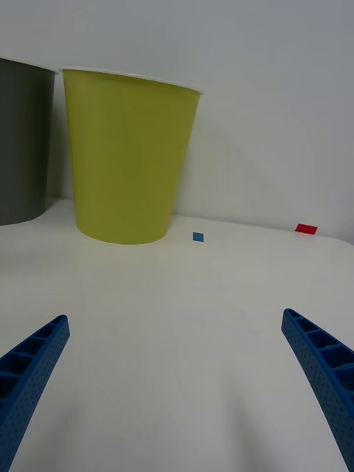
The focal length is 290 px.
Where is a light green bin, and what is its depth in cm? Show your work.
Position in the image: (127, 159)
Edges: (101, 240), (132, 77)
Apparent span = sqrt((132 - 101)^2 + (240 - 77)^2) = 166 px
Real span ≈ 22.8 cm
Distance = focal length * real span / apparent span = 290 * 22.8 / 166 = 39.8 cm
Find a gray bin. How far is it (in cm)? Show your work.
Position in the image: (23, 139)
Edges: (27, 65), (27, 220)
Apparent span = 220 - 65 = 155 px
Real span ≈ 22.4 cm
Distance = focal length * real span / apparent span = 290 * 22.4 / 155 = 41.9 cm
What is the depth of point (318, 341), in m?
0.126
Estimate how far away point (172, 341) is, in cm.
27.2
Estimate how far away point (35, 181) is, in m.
0.459
